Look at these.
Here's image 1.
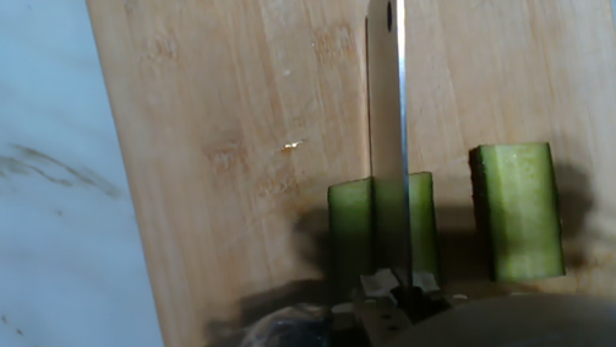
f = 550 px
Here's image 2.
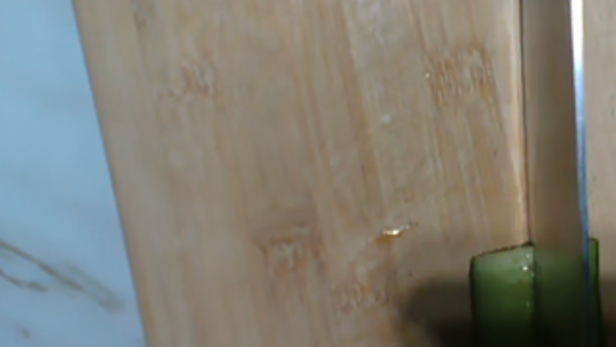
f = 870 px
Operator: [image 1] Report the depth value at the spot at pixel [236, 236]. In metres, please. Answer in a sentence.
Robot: From where the picture was taken, the spot at pixel [236, 236] is about 0.262 metres away.
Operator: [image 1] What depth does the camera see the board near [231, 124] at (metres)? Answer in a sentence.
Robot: The estimated depth of the board near [231, 124] from the camera is 0.257 metres.
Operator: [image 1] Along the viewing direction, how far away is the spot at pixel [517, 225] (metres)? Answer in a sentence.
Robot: Seen from the camera, the spot at pixel [517, 225] lies at a depth of 0.241 metres.
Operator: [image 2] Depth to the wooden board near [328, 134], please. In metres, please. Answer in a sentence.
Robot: The camera is separated from the wooden board near [328, 134] by 0.262 metres.
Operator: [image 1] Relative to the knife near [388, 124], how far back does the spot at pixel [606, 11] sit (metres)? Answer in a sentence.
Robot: The distance from the camera to the spot at pixel [606, 11] exceeds that to the knife near [388, 124] by 0.072 metres.
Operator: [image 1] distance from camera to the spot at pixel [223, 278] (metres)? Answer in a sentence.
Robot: Seen from the camera, the spot at pixel [223, 278] lies at a depth of 0.263 metres.
